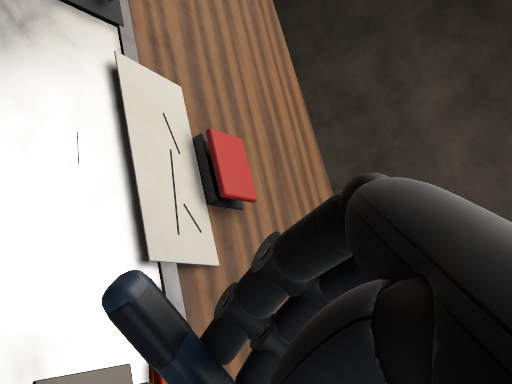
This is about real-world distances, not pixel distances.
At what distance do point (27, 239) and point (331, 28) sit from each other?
2622 millimetres

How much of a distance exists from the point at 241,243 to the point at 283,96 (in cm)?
47.5

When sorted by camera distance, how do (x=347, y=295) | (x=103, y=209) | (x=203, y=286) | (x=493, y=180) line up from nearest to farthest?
(x=347, y=295) < (x=103, y=209) < (x=203, y=286) < (x=493, y=180)

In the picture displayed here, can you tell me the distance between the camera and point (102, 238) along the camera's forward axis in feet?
1.89

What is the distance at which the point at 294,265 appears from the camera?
0.16 m

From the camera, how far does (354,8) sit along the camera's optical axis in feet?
9.01

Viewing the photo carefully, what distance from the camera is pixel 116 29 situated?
0.75 m

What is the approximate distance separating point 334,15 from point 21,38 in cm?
249.4

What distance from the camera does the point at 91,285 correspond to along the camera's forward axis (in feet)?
1.77

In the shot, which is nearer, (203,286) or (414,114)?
(203,286)

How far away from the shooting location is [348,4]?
2775 millimetres

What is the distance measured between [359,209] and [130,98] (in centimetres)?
62.5

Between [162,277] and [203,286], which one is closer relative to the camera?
[162,277]

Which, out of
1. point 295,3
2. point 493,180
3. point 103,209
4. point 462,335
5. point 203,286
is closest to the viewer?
point 462,335

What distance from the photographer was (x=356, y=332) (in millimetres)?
85

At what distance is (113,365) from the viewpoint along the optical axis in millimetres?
522

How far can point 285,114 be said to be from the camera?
1.11 m

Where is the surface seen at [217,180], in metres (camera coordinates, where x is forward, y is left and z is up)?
(0.751, 0.060, 0.018)

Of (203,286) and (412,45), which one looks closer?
(203,286)

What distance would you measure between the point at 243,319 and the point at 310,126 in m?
1.05

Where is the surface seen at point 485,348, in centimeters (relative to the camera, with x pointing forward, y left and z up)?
(6.6, -3.1, -2.1)

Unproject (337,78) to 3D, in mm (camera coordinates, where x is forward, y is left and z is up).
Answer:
(2758, -466, 649)

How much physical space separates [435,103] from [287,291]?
243.3 centimetres
